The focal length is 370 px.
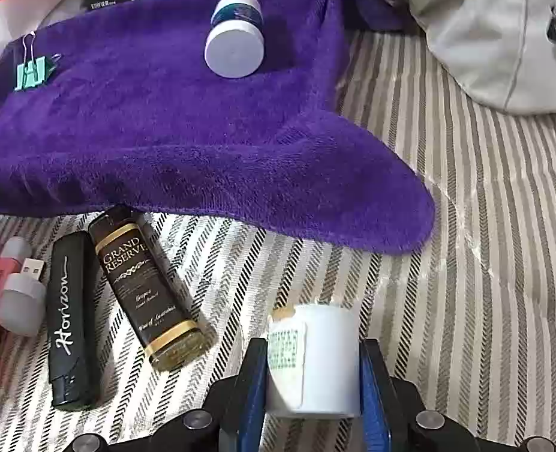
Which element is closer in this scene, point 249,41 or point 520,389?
point 520,389

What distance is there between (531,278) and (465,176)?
60 mm

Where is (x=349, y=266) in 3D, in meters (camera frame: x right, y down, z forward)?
(0.028, 0.015, 0.141)

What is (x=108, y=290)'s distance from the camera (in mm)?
146

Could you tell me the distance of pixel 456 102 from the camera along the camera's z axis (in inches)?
7.90

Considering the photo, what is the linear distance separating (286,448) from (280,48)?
237mm

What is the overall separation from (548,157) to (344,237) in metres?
0.14

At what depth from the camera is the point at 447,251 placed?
0.14 metres

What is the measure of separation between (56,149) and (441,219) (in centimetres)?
22.8

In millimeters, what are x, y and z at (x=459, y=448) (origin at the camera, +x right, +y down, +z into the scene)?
(36, 44, 58)

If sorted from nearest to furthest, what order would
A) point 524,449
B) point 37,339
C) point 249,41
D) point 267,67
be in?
point 524,449 → point 37,339 → point 249,41 → point 267,67

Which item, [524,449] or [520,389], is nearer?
[524,449]

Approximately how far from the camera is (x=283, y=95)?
204 mm

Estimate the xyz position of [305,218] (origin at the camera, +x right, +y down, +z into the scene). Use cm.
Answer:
(1.0, -0.3, 14.0)

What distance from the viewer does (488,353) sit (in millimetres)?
114

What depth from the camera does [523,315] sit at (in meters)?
0.12

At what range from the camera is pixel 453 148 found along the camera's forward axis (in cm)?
17.7

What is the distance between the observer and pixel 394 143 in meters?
0.18

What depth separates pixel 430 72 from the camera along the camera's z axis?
0.728 feet

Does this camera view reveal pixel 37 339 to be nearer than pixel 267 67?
Yes

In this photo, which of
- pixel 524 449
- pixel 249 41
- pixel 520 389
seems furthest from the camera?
pixel 249 41

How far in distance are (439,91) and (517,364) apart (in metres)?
0.17
